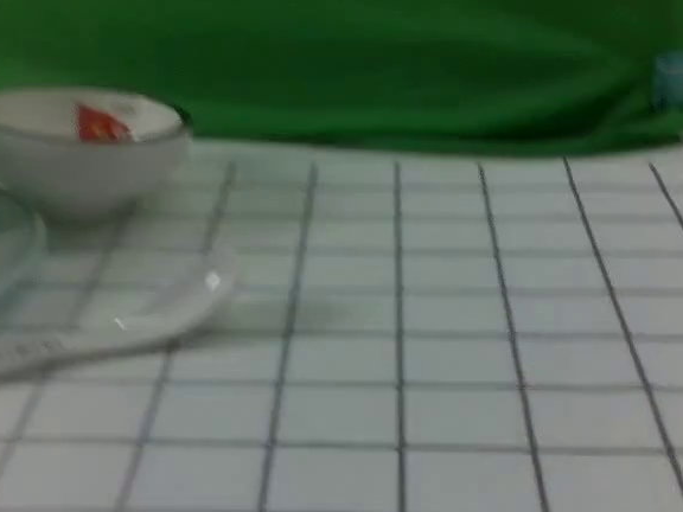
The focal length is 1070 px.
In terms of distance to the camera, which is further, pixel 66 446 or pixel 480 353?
pixel 480 353

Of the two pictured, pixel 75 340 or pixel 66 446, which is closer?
pixel 66 446

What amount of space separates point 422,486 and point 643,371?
0.376 feet

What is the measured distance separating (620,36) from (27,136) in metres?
0.354

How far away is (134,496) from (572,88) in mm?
405

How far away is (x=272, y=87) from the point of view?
2.184 ft

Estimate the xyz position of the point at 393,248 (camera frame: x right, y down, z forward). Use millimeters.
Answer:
(25, -4, 515)

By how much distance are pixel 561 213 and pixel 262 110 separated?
0.202 meters

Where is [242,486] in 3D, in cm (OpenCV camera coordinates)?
(-3.3, 7.8, 35.8)

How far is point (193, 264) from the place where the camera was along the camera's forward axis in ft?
1.645

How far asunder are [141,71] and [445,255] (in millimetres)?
265

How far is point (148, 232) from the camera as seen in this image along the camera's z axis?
530mm

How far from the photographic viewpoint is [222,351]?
434mm

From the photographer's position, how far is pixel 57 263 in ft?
1.647

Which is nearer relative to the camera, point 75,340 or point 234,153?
point 75,340

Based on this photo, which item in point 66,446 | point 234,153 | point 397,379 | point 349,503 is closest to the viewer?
point 349,503

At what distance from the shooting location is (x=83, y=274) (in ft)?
1.615

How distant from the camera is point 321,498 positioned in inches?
13.90

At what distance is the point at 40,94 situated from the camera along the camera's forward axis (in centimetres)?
58.5

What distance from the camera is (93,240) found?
1.722 ft

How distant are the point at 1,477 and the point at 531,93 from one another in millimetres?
408

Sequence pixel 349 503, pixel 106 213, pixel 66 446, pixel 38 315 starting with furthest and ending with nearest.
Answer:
pixel 106 213 > pixel 38 315 > pixel 66 446 > pixel 349 503

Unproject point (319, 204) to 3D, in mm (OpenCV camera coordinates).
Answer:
(-11, -27, 560)
